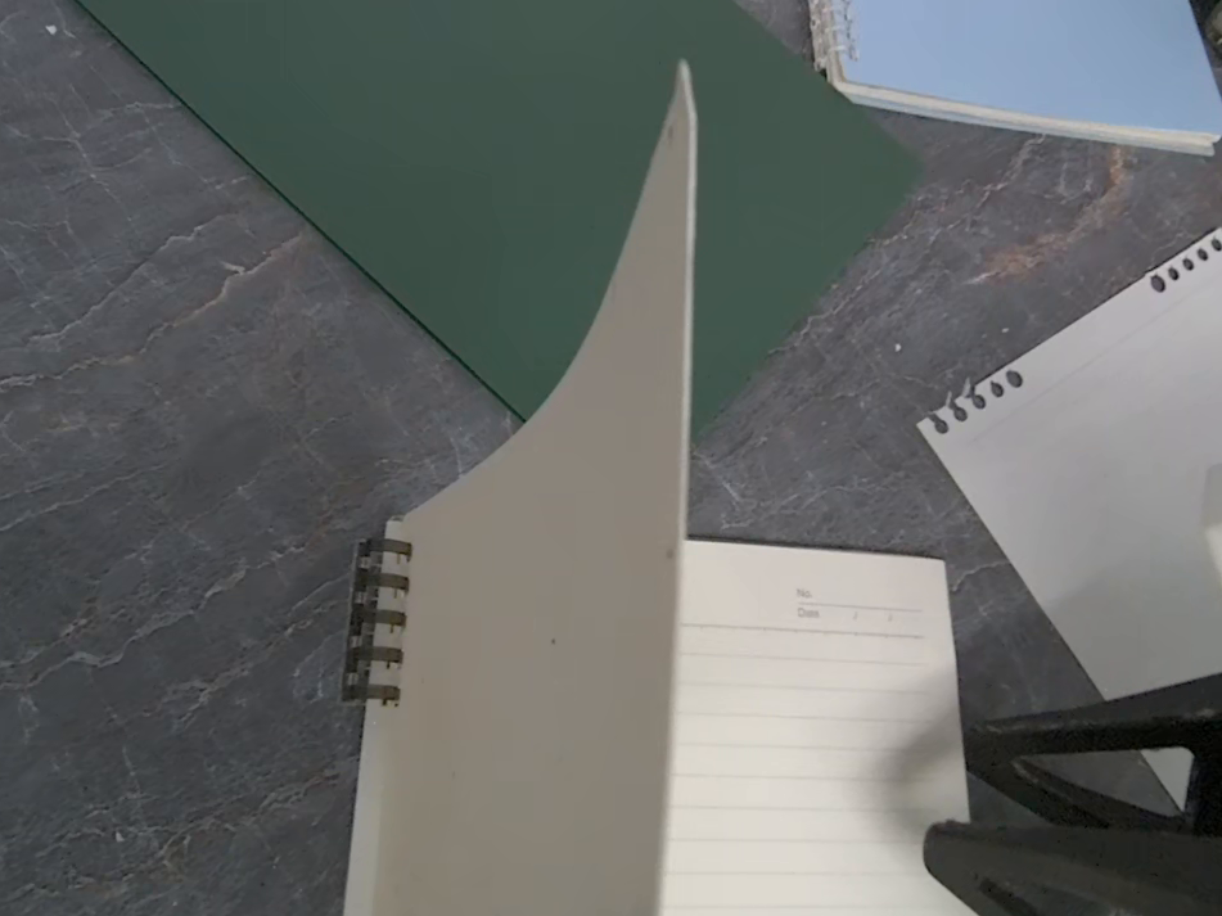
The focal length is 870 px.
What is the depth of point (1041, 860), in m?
0.210
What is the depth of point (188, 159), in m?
0.285
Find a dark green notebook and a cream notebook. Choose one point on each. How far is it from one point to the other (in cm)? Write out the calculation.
Dark green notebook: pixel (413, 9), depth ≈ 32.1 cm
Cream notebook: pixel (841, 716), depth ≈ 26.8 cm
Difference across the image ≈ 27.5 cm
Depth difference = 32.1 - 26.8 = 5.3 cm
Distance = sqrt(difference across the image^2 + depth difference^2) = sqrt(27.5^2 + 5.3^2) = 28.0 cm
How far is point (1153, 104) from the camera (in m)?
0.377
